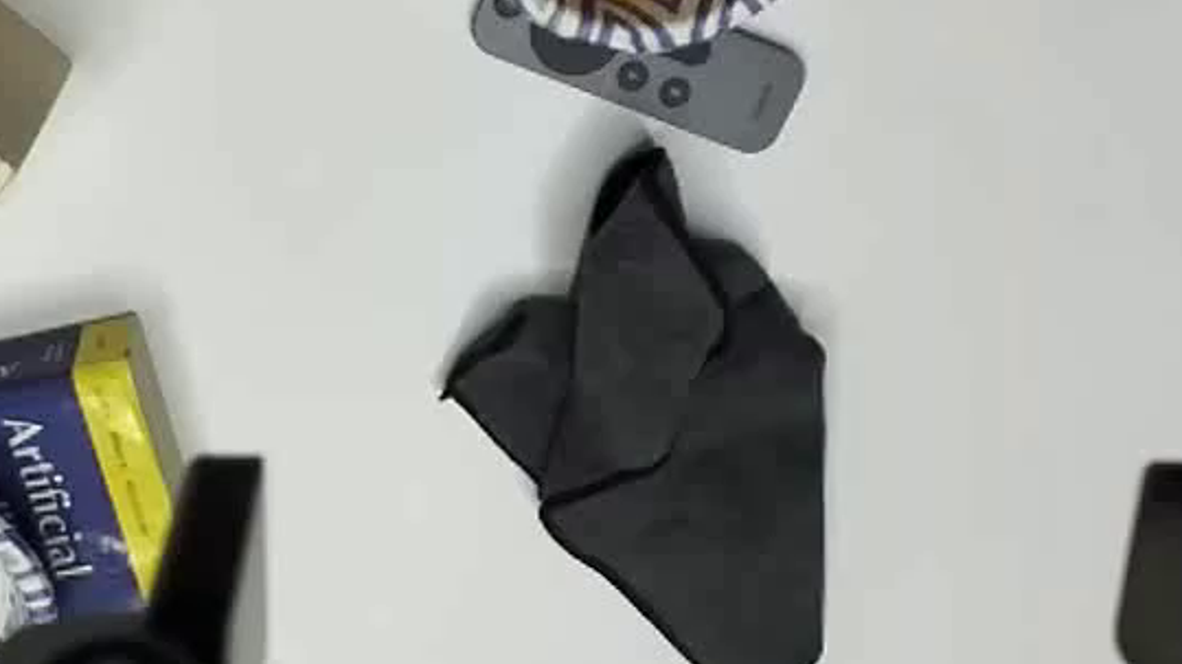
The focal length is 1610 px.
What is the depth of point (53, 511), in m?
0.685
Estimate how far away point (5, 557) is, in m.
0.683
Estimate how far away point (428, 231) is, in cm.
69.6
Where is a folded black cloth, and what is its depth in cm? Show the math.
Position in the image: (689, 456)
Endpoints: (561, 546), (812, 334)
Apparent size = √((812 - 561)² + (546 - 334)²) = 329 px
True size ≈ 14.6 cm
Depth = focal length · true size / apparent size = 1610 · 14.6 / 329 = 71.4 cm
